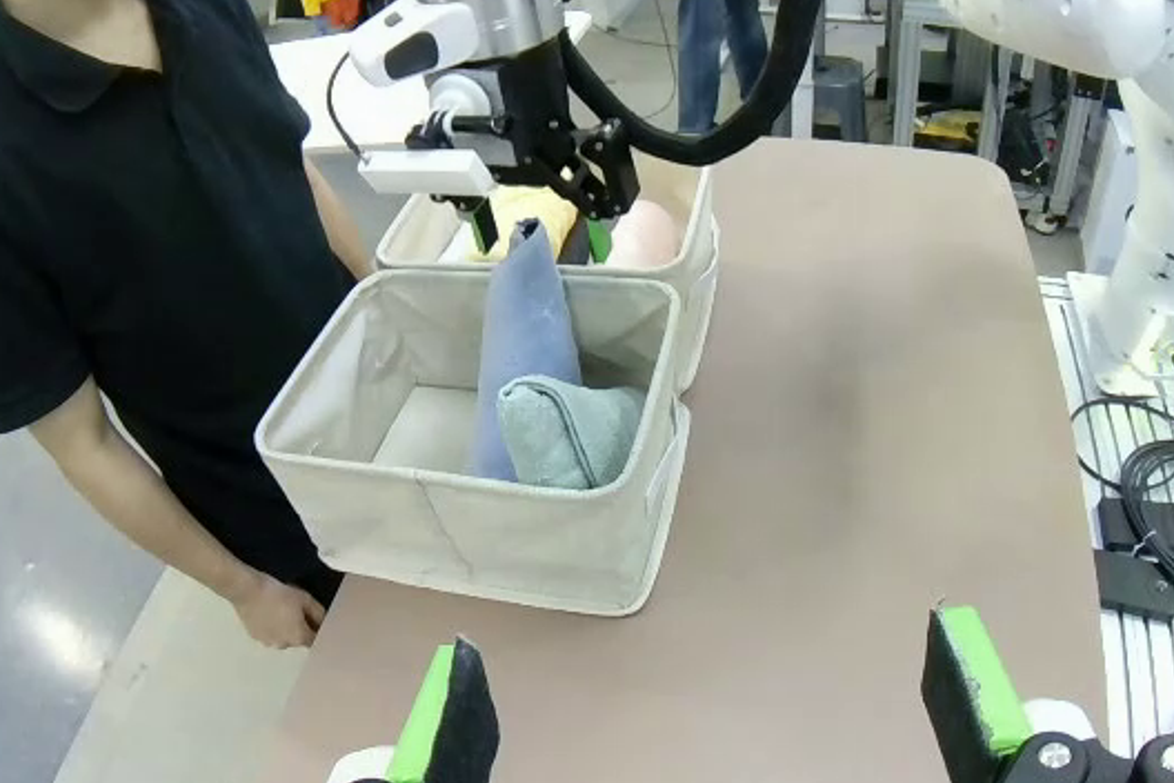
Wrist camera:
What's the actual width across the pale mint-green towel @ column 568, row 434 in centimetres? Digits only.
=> 6.6
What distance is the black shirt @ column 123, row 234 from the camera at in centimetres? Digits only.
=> 53.9
